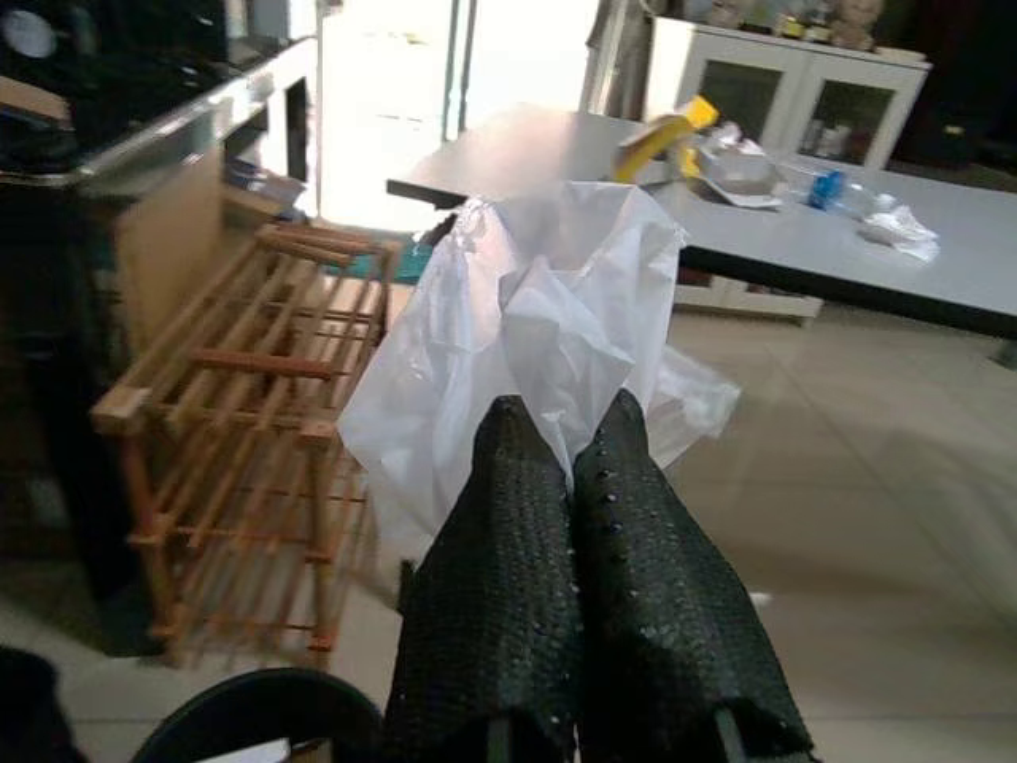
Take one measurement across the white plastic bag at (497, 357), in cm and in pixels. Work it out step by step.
Actual span ≈ 7.4 cm
Edges: (339, 426), (674, 281)
Span in pixels = sqrt((674 - 339)^2 + (426 - 281)^2) = 365 px
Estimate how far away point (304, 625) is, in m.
0.943
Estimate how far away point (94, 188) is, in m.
0.606
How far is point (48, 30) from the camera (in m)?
0.761
